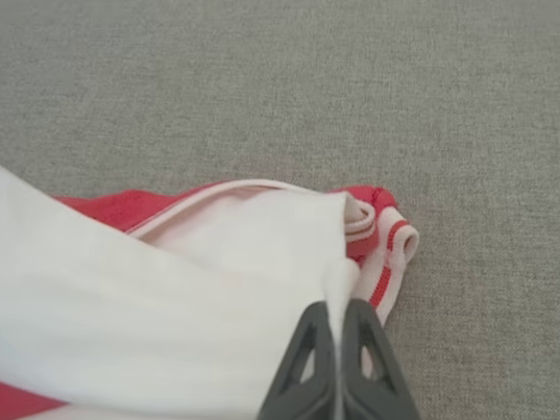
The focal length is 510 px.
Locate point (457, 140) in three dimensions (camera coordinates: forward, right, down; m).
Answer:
(0.209, 0.073, -0.029)

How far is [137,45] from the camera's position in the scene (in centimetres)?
28.7

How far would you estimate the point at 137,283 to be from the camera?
0.149m

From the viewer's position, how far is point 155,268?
0.151m

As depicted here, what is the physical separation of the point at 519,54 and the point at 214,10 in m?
0.160

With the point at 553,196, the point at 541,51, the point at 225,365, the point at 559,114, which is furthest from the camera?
the point at 541,51

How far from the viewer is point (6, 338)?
5.87 inches

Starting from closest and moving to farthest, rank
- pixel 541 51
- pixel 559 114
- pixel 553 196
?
pixel 553 196 → pixel 559 114 → pixel 541 51

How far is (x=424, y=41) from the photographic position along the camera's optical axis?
0.257 m

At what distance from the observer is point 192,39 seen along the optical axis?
28.4 cm

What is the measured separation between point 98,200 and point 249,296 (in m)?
0.091

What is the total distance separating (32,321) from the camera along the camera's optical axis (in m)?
0.148

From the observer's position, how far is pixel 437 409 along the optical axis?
14.1cm

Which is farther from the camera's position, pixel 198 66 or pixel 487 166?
pixel 198 66

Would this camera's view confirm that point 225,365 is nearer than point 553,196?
Yes

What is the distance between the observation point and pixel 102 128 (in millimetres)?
245

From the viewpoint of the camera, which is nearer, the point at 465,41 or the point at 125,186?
the point at 125,186

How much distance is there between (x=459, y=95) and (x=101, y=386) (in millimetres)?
182

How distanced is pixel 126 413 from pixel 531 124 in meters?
0.187

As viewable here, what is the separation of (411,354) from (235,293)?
58mm

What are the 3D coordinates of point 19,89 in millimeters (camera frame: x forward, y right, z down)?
(277, -123, -56)

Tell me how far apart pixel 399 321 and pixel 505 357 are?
35 mm

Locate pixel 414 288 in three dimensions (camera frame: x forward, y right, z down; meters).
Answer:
(0.168, 0.045, 0.026)
